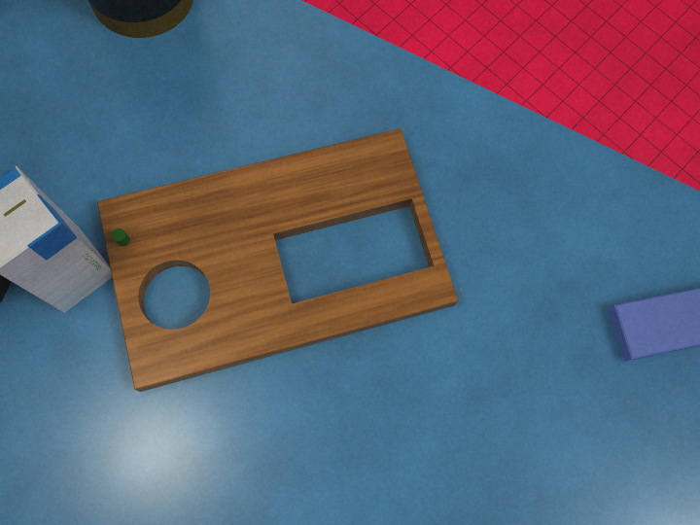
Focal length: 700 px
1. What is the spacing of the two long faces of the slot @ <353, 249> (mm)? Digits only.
39
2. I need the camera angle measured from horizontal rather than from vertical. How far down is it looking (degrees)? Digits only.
74
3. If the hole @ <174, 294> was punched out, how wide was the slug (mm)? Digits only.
36
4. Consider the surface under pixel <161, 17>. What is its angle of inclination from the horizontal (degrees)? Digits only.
89
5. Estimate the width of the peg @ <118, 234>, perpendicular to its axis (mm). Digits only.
7
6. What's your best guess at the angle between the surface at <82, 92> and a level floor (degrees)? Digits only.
0
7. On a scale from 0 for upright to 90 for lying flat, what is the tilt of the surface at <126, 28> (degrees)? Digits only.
0
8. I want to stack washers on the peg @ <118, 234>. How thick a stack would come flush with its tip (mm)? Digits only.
9
